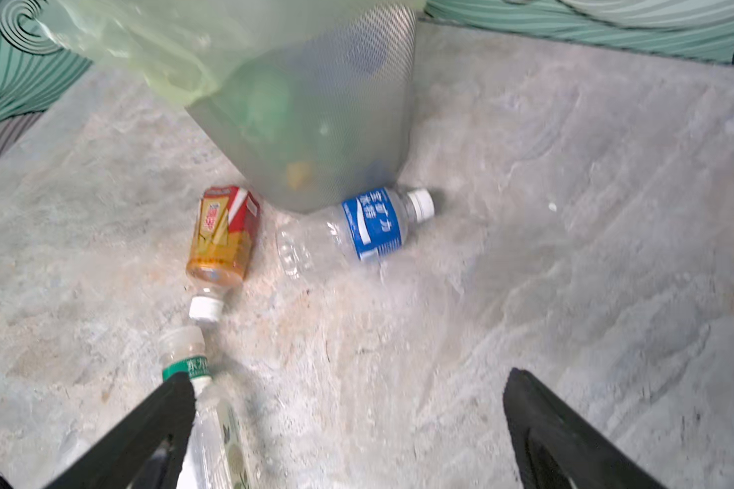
Question: By how much, and which way, is the orange bottle near (226, 227) off to the side of the gripper?
(a) right by 12.3 cm
(b) left by 12.3 cm
Answer: b

Question: From the tips of the fingers, how far forward along the approach axis is the orange bottle near (226, 227)?
(a) 24.2 cm
(b) 44.1 cm
(c) 146.0 cm
(d) 80.2 cm
Answer: a

